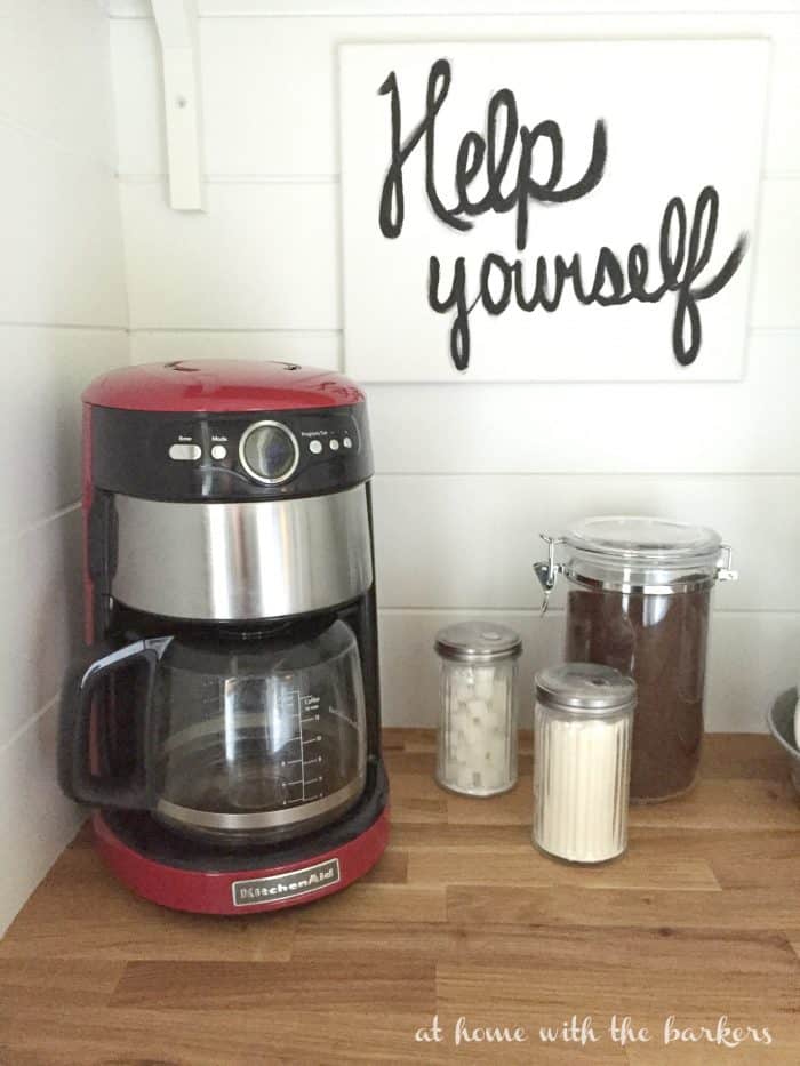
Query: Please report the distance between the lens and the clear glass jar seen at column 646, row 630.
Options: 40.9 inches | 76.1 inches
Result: 40.9 inches
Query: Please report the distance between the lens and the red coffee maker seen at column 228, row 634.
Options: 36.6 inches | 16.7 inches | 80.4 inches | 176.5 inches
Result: 36.6 inches
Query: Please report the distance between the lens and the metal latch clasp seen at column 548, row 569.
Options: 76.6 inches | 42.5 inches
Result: 42.5 inches
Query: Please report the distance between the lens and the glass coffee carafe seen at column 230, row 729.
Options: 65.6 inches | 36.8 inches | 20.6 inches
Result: 36.8 inches
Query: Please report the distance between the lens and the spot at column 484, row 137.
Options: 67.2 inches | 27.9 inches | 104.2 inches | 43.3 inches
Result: 43.3 inches
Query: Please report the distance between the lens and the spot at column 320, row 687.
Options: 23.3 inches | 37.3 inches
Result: 37.3 inches
